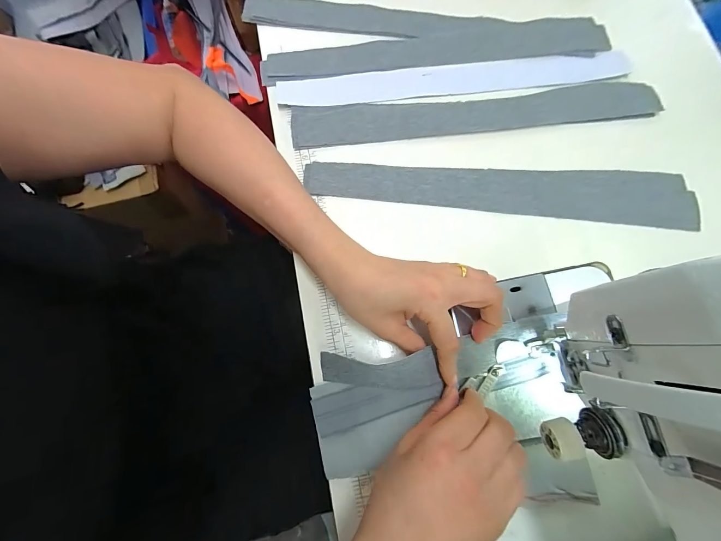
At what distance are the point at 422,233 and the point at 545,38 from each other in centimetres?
27.2

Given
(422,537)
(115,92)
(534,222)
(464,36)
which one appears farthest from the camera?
(464,36)

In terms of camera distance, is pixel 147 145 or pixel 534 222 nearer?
pixel 147 145

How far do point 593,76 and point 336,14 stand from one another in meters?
0.302

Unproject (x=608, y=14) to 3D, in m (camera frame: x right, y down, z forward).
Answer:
(0.315, -0.325, 0.401)

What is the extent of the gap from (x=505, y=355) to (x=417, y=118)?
25.6cm

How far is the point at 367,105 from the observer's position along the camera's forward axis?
34.2cm

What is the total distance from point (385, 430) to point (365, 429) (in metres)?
0.018

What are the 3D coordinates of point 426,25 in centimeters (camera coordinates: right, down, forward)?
(7.7, -28.8, 37.0)

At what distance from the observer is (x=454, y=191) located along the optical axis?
0.323 metres

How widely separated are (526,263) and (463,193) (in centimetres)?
10.3

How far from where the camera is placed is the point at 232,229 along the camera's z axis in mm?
849

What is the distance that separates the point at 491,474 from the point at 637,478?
6.26 inches

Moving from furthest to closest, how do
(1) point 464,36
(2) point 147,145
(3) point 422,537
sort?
(1) point 464,36 → (2) point 147,145 → (3) point 422,537

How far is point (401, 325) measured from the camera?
10.30 inches

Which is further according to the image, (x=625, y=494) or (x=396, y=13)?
(x=396, y=13)

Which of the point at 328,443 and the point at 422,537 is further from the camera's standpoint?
the point at 328,443

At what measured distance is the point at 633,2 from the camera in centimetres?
39.2

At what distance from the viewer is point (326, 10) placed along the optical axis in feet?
1.217

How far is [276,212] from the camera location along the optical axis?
26.9 centimetres

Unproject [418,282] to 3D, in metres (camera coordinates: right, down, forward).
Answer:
(0.044, 0.009, 0.240)

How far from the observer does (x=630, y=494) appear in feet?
0.855

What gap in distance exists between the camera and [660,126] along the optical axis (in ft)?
1.143
